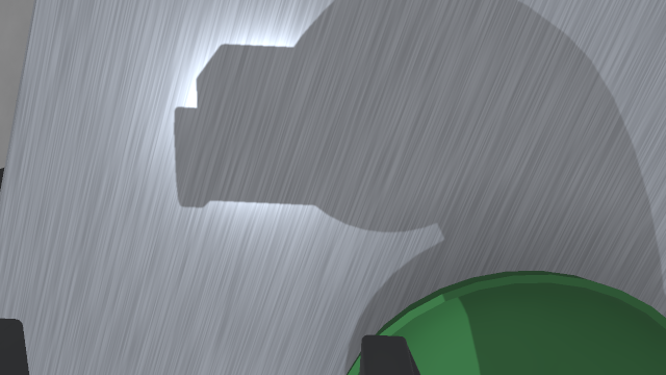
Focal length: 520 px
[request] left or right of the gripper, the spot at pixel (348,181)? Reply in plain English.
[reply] Relative to my fingers, the spot at pixel (348,181) is on my right.
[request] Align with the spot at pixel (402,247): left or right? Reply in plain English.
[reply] Relative to the end effector, the spot at pixel (402,247) falls on the right.
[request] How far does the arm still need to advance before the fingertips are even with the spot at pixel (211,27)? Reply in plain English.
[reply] Moving straight along its axis, the tool tip reaches the level of the spot at pixel (211,27) after 103 mm.
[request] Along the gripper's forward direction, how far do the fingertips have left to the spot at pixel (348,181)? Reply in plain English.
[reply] Along the tool axis, the spot at pixel (348,181) sits beyond the tool tip by 103 mm.
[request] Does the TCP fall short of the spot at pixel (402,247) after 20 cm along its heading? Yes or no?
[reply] no
